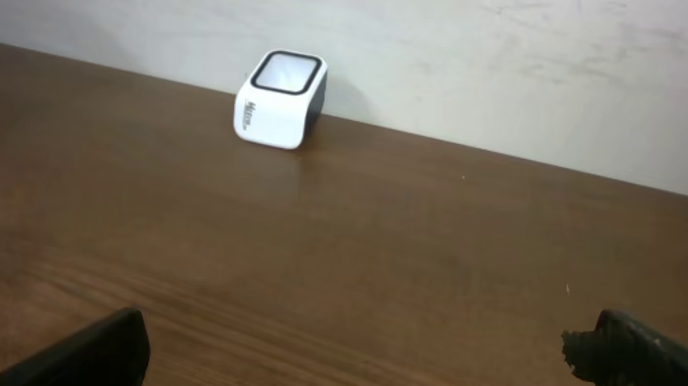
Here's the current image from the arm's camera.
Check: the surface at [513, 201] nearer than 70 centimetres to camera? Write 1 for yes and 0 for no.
1
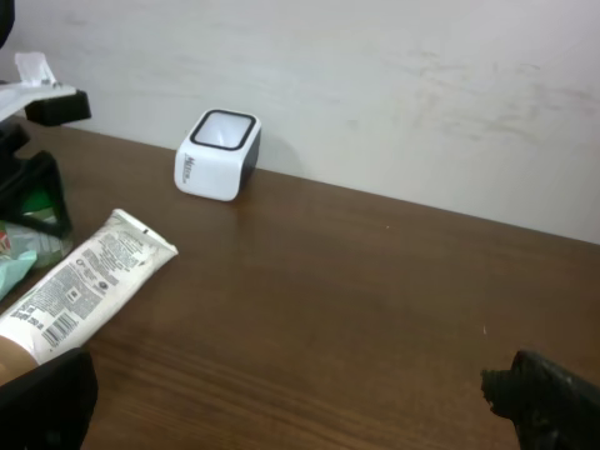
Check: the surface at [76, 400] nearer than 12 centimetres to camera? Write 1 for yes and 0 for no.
1
